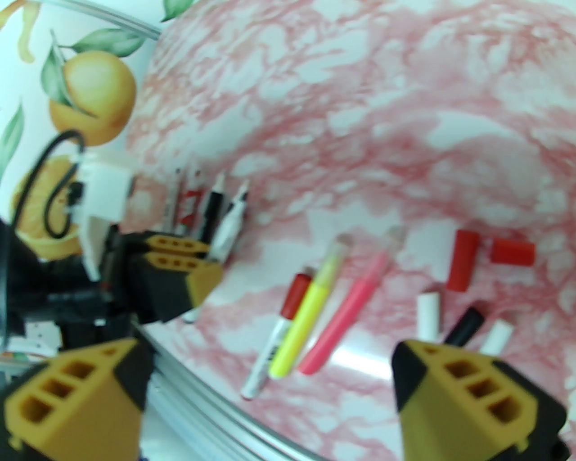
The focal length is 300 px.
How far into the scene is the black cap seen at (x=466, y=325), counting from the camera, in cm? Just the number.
14.1
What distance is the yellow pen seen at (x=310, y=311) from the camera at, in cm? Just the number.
22.4
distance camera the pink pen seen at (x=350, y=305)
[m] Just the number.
0.199
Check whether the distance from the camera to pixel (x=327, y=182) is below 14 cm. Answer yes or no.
no
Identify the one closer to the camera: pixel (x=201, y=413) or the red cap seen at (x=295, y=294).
red cap seen at (x=295, y=294)
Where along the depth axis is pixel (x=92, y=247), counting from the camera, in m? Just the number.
0.194
